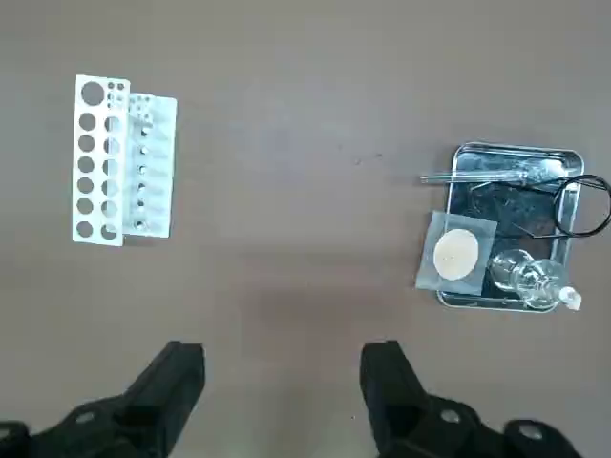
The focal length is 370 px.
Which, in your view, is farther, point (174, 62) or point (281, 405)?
point (281, 405)

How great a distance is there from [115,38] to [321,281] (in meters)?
0.494

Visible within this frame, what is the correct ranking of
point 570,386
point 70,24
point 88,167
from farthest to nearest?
1. point 570,386
2. point 70,24
3. point 88,167

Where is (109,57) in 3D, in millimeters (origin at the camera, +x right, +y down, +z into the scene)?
(-305, -269, 561)

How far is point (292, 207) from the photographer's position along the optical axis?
59.5cm

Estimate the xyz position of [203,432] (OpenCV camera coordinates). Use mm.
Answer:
(-186, 356, 652)

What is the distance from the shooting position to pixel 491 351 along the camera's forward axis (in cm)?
63.0

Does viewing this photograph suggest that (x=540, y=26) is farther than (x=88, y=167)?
Yes

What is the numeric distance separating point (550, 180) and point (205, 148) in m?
0.551

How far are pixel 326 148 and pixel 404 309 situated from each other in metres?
0.296

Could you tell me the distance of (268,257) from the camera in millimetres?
606

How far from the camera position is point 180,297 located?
61.6 centimetres

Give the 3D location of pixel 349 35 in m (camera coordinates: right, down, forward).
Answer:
(0.063, -0.300, 0.558)

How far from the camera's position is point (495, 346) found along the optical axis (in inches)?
24.76

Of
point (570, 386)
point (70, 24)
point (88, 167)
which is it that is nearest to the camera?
point (88, 167)

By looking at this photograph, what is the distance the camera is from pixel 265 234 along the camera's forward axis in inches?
23.66

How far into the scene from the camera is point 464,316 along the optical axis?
621 mm

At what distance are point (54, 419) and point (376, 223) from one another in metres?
0.660

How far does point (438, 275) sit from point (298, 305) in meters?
0.233

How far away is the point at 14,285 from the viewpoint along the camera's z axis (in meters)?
0.612

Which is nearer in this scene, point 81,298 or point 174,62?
point 174,62

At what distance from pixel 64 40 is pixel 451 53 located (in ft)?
1.936

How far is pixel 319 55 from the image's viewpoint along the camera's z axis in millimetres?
562
